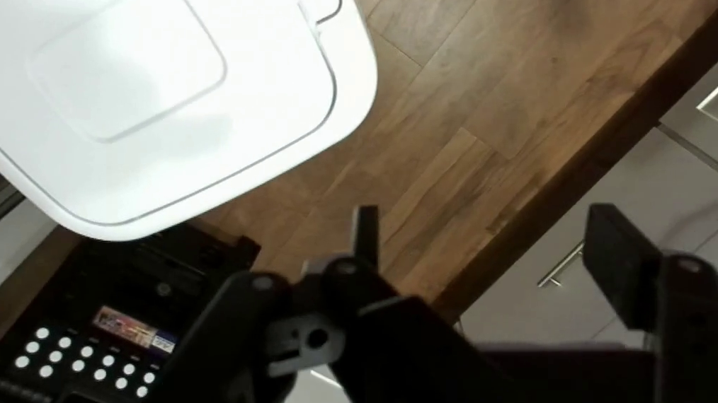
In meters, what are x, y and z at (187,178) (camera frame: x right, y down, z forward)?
(-0.171, -0.023, 0.531)

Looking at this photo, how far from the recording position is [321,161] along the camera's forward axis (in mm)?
1164

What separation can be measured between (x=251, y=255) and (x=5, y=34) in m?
0.814

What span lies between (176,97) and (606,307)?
74.4cm

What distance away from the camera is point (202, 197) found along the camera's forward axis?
0.546 meters

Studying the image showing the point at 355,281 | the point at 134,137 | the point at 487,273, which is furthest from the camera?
the point at 487,273

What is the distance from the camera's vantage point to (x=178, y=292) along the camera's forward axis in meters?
1.095

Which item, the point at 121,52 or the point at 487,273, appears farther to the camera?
the point at 487,273

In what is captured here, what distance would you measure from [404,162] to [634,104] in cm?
52.2

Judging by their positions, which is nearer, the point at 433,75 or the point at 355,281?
the point at 355,281

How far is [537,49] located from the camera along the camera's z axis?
41.32 inches

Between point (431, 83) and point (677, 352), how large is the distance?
104.0 centimetres

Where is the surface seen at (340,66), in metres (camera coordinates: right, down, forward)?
(-0.017, -0.126, 0.481)

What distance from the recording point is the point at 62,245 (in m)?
1.099

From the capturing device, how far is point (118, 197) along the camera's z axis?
0.545m

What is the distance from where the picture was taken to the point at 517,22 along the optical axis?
3.355 feet

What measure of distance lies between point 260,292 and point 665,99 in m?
1.196

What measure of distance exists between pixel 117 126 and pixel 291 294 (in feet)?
1.470

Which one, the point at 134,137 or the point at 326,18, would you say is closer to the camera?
the point at 326,18

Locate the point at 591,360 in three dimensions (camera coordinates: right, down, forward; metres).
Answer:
(0.042, 0.029, 0.092)

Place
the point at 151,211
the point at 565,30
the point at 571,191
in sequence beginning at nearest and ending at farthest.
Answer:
the point at 151,211
the point at 565,30
the point at 571,191

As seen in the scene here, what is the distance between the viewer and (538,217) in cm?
122.1

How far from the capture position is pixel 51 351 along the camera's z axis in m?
0.868
